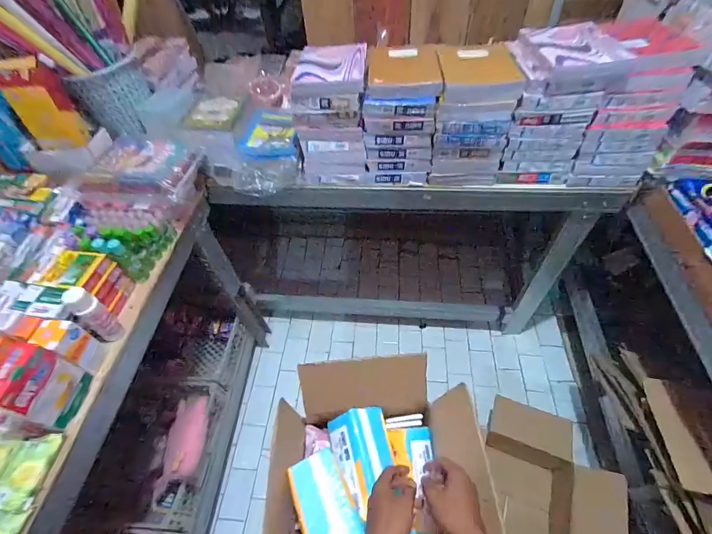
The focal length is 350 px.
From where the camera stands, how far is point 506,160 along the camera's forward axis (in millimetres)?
858

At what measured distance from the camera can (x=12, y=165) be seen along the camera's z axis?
1.090 m

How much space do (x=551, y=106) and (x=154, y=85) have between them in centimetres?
115.3

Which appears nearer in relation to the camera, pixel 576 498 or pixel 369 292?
pixel 576 498

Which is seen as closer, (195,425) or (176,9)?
(195,425)

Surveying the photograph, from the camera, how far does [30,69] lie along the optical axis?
2.963 feet

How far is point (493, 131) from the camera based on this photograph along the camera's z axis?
0.806 metres

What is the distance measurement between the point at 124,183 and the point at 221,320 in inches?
27.85

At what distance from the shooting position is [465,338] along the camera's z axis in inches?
58.62

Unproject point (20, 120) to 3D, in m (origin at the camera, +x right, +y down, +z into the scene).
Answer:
(-0.889, -0.390, 0.939)

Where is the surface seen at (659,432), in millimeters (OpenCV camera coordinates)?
(678, 368, 788)

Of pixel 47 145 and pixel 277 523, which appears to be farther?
pixel 47 145

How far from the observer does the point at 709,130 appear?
0.832 m

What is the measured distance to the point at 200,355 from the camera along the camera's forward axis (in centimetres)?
135.4

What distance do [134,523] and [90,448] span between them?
22.71 inches

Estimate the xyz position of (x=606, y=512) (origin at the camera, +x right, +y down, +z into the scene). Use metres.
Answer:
(0.659, 0.645, 0.928)

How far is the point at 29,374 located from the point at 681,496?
1.220 m

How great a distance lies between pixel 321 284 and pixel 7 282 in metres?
1.152

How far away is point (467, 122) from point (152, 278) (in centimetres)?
78.9

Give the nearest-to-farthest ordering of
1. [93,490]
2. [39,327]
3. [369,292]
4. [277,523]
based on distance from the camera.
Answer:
[277,523] → [39,327] → [93,490] → [369,292]

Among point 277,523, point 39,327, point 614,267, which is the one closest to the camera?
point 277,523

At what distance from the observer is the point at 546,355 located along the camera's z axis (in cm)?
142.2

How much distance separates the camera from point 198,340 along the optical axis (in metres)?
1.379
